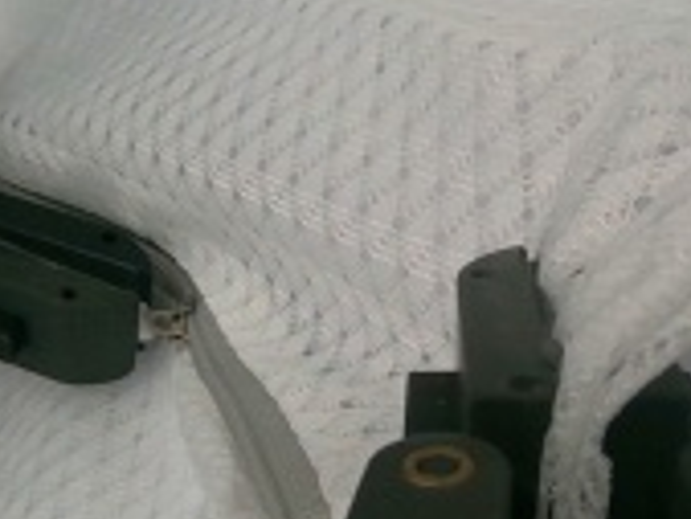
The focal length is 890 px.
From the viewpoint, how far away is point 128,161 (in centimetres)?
20.8

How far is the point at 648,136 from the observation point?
0.387ft

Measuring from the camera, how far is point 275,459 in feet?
0.505

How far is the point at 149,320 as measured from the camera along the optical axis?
18.6 cm

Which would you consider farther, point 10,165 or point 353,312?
point 10,165

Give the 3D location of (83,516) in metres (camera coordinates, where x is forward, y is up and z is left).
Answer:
(0.184, -0.051, 0.051)

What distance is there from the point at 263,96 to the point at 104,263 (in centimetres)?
4.6

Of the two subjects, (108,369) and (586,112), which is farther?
(108,369)

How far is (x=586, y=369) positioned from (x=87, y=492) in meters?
0.131

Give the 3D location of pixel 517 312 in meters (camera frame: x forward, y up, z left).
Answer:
(0.091, -0.006, -0.018)

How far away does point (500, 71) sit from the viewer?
0.501 feet

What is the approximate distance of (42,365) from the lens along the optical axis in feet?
0.588

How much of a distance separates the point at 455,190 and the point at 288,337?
42 mm

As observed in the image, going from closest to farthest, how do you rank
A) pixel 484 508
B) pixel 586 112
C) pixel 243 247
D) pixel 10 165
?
pixel 484 508 < pixel 586 112 < pixel 243 247 < pixel 10 165

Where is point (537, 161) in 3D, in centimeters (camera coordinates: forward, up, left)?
(13.7, 1.5, -3.0)

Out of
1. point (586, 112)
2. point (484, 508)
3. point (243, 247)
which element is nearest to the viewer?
point (484, 508)

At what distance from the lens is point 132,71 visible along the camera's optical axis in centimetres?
22.5

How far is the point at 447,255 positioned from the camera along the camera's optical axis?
142 mm

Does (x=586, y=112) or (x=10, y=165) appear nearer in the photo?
(x=586, y=112)

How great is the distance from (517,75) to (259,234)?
5.9 centimetres

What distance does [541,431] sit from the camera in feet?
0.256
